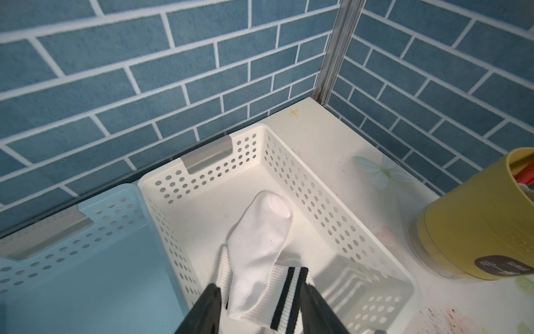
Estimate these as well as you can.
<question>Along the viewing direction, how far away is the white basket at x=199, y=191?
[A] 19.1 cm [B] 31.9 cm [C] 53.3 cm [D] 89.1 cm</question>
<answer>[B] 31.9 cm</answer>
<question>Tell me the end-effector-frame translation to the white ribbed black-striped sock at x=275, y=313.
[A] right 1.6 cm, then down 13.6 cm, then forward 6.2 cm [B] right 1.6 cm, then up 13.6 cm, then forward 6.2 cm</question>
<answer>[A] right 1.6 cm, then down 13.6 cm, then forward 6.2 cm</answer>
<question>Looking at this photo, what's the depth of the blue basket at x=95, y=283?
[A] 24.4 cm [B] 11.3 cm</question>
<answer>[A] 24.4 cm</answer>
<question>Find the left/right offset of the blue basket at x=95, y=283 relative to the tips of the gripper.
[A] left 21.7 cm [B] right 21.7 cm</question>
<answer>[A] left 21.7 cm</answer>
